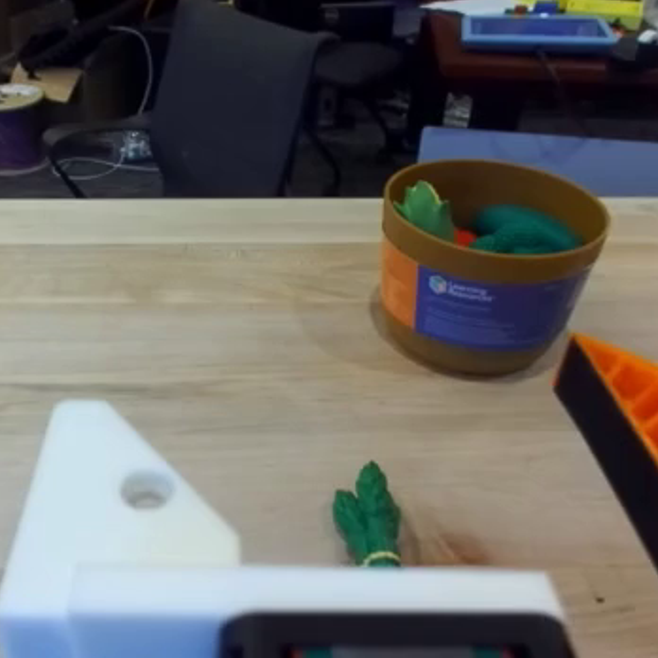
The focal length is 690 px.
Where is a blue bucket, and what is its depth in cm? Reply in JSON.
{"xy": [490, 278], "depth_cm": 39.5}
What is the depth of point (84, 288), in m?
0.537
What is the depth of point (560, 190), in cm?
46.5
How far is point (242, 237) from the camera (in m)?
0.604
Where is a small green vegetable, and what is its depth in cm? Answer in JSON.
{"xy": [367, 517], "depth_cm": 33.3}
